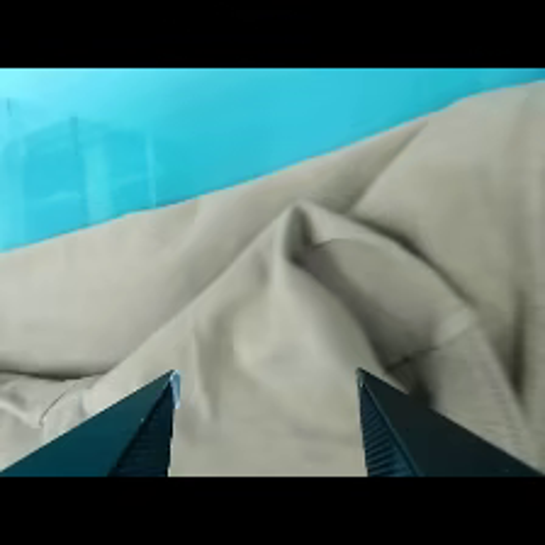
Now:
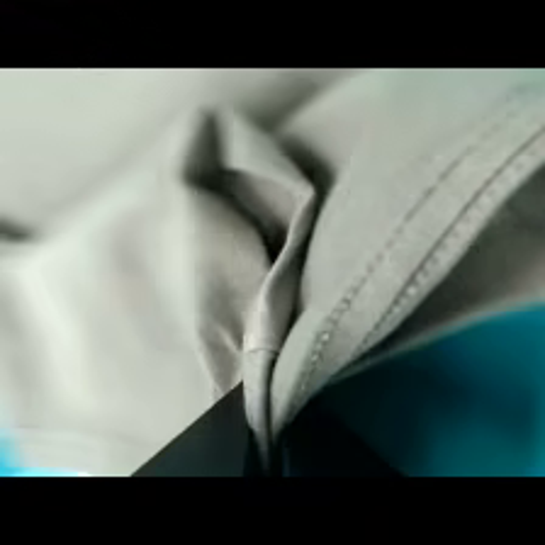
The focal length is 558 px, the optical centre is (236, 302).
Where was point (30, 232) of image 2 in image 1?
[111, 360]
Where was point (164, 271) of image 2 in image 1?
[250, 345]
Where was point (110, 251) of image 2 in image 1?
[198, 345]
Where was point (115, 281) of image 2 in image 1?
[204, 369]
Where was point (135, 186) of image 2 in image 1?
[216, 284]
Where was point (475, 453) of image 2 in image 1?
out of view
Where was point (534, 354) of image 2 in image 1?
out of view
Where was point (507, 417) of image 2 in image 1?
out of view
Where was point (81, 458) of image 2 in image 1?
out of view
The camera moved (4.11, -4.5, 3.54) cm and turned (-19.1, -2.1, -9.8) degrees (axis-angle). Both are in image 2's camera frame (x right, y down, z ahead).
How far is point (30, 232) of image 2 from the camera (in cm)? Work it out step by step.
Same point in image 1: (111, 360)
Lens distortion: small
Corrected for the turn = (111, 360) rotated by (19.1, 2.1, 9.8) degrees = (137, 151)
Shift in x = 137 - 30 = 107 px
Pixels from centre = 137 - 236 = -99 px
Depth = (focal length · move right - pixels from centre · move ahead) / shift = (558 · 4.11 - (-99) · 3.54) / 107 = (2293.38 - (-350.46)) / 107 = 2643.84 / 107 = 24.7 cm
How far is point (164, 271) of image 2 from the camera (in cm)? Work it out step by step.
Same point in image 1: (250, 345)
Lens distortion: small
Corrected for the turn = (250, 345) rotated by (19.1, 2.1, 9.8) degrees = (280, 160)
Shift in x = 280 - 164 = 116 px
Pixels from centre = 280 - 236 = 44 px
Depth = (focal length · move right - pixels from centre · move ahead) / shift = (558 · 4.11 - 44 · 3.54) / 116 = (2293.38 - 155.76) / 116 = 2137.62 / 116 = 18.4 cm
